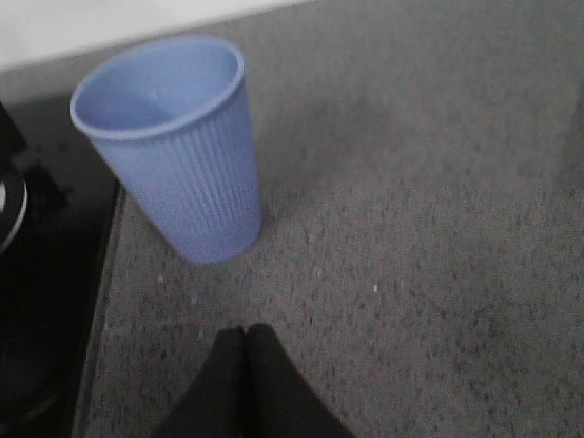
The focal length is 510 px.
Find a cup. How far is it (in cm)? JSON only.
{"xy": [178, 144], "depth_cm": 21.0}
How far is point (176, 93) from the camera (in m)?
0.27
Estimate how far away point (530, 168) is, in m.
0.30
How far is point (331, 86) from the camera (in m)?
0.41
